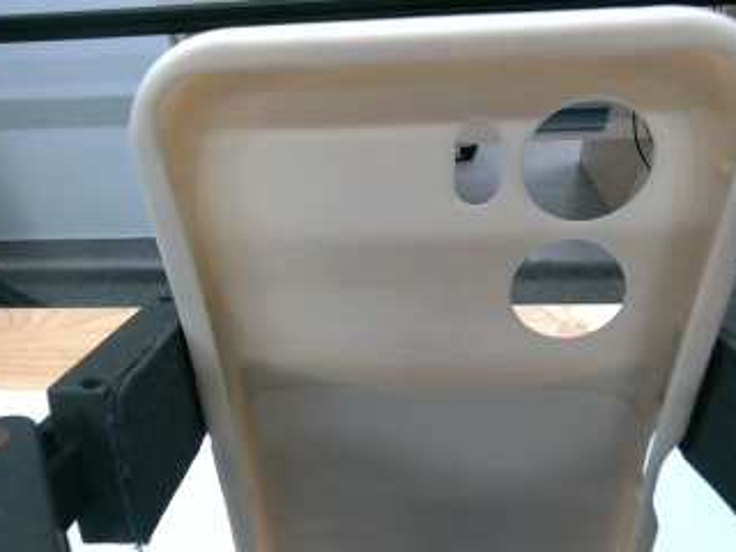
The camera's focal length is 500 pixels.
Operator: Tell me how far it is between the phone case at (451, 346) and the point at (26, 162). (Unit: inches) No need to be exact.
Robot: Just about 64 in.
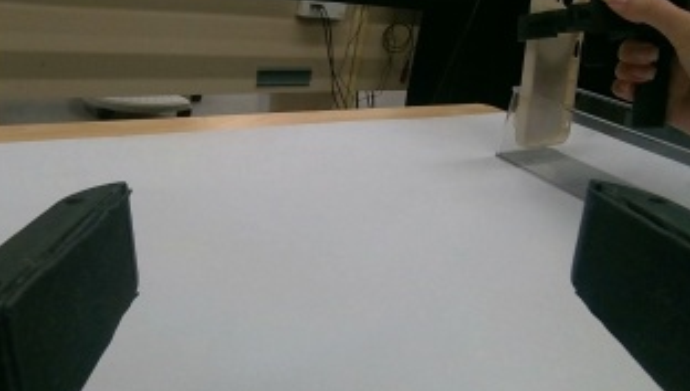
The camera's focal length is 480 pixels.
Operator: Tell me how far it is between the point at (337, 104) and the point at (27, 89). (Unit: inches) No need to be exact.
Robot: Just about 41 in.
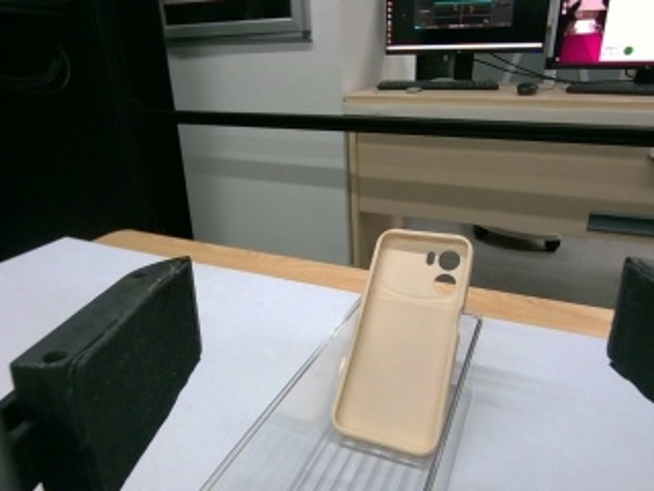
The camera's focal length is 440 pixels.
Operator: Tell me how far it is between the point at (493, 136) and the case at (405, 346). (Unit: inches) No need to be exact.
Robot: Just about 34 in.
